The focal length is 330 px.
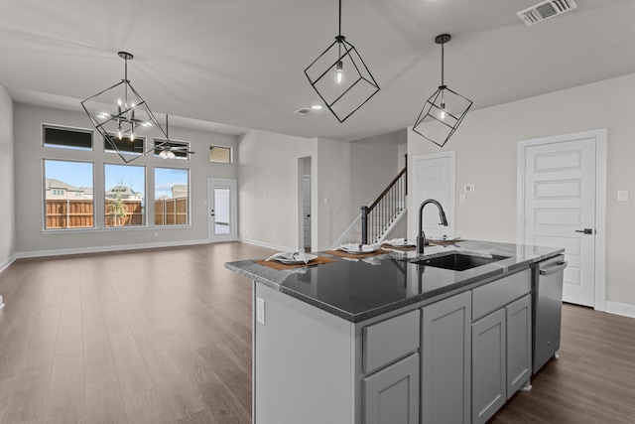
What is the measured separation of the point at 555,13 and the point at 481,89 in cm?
165

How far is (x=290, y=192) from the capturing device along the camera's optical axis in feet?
27.7

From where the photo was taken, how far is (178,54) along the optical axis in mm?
3178

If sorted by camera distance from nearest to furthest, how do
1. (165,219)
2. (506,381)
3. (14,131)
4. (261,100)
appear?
(506,381) < (261,100) < (14,131) < (165,219)

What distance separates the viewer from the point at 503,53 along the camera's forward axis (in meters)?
3.15

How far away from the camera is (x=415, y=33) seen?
2.79 meters

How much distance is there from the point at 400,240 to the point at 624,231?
2.91m

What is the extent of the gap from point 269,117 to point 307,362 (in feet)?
15.6

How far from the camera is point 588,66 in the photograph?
3.41 metres

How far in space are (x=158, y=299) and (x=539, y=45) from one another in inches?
197

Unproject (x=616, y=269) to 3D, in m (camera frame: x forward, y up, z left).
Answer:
(3.76, -0.65, -3.39)

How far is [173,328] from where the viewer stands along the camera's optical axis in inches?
130

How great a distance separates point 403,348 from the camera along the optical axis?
130 cm

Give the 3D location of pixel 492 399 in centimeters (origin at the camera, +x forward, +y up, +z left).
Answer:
(185, -104, -97)

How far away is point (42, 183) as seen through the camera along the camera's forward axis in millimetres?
7664

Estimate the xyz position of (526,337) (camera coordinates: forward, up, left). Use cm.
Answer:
(217, -82, -136)

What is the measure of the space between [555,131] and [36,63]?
5937 millimetres

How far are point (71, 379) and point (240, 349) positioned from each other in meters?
1.19

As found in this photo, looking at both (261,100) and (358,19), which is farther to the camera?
(261,100)

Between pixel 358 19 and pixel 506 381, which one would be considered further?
pixel 358 19

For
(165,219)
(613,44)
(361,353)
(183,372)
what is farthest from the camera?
(165,219)

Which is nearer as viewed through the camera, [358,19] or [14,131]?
[358,19]

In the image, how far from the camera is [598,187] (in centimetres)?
382
